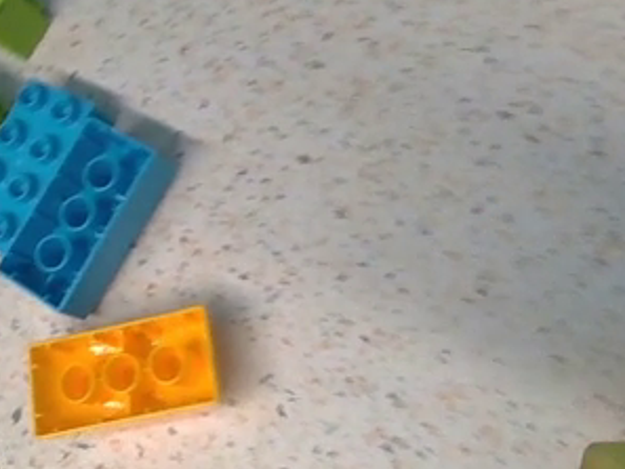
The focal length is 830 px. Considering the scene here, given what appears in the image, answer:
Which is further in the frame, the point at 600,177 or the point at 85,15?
the point at 85,15

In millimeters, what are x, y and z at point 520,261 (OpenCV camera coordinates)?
(67, 8, 269)

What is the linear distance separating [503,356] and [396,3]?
13.2 cm

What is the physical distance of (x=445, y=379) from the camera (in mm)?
265

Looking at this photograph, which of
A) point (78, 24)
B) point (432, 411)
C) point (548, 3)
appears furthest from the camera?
point (78, 24)

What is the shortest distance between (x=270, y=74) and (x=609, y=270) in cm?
13.6

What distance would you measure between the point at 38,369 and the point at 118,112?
102mm

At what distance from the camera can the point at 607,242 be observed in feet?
0.87

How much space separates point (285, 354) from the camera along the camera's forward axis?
0.28m

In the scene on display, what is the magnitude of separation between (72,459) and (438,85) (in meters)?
0.18

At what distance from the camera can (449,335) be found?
0.880 feet

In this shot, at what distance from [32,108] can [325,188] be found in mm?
113

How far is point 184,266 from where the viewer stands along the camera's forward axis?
11.56 inches

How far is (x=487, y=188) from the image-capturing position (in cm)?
27.7

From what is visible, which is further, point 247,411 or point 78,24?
point 78,24

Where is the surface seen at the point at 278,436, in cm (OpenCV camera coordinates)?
(-1.1, 6.5, 27.2)

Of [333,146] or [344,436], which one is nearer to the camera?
[344,436]

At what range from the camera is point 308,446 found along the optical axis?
269 mm

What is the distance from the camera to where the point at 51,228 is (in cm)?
29.3

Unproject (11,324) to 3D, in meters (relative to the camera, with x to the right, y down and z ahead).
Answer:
(-0.112, 0.033, 0.302)

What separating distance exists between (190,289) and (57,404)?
58 millimetres

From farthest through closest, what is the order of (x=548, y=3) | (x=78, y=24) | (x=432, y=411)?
1. (x=78, y=24)
2. (x=548, y=3)
3. (x=432, y=411)

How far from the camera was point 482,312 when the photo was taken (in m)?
0.27
